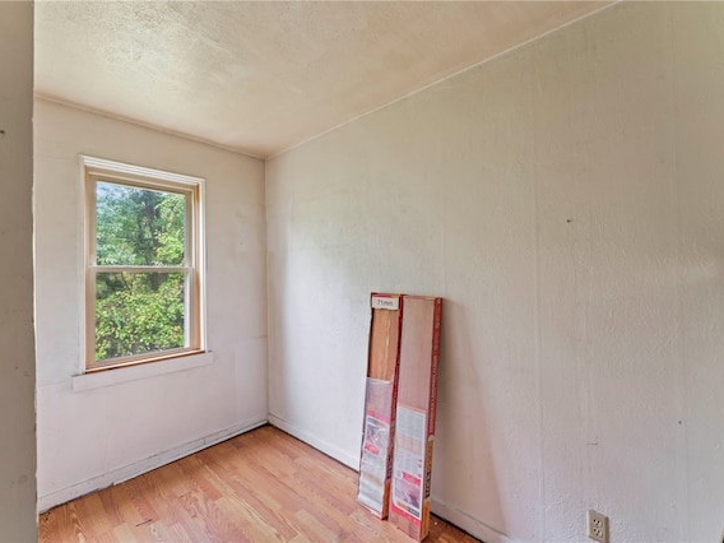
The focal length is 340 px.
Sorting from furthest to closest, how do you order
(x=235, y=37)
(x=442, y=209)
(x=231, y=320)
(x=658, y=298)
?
(x=231, y=320)
(x=442, y=209)
(x=235, y=37)
(x=658, y=298)

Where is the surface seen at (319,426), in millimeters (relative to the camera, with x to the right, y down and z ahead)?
(-347, 1255, 2719)

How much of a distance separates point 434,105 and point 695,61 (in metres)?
1.11

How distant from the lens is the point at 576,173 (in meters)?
1.50

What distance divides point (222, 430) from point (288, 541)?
1.32 m

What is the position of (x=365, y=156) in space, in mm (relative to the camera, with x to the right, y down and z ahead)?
(22, -807, 2350)

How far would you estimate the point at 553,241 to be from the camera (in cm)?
156

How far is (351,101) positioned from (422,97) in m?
0.46

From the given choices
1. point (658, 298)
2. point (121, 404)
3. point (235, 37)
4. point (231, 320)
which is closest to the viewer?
point (658, 298)

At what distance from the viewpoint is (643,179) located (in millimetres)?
1352

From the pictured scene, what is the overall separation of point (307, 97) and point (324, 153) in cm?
55

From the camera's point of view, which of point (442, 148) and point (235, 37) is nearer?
point (235, 37)

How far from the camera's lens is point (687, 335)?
1.27m

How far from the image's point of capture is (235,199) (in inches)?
117

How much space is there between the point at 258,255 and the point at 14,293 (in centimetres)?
269

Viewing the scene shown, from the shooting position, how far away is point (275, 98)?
2.14 m

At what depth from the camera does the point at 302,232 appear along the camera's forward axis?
285 centimetres

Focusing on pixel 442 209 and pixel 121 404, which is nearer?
pixel 442 209

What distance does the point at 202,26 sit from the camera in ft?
4.91

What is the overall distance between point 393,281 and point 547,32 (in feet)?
4.87

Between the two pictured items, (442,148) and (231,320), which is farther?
(231,320)

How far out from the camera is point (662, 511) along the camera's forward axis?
51.6 inches

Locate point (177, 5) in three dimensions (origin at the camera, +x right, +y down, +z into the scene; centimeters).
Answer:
(-76, -110, 138)
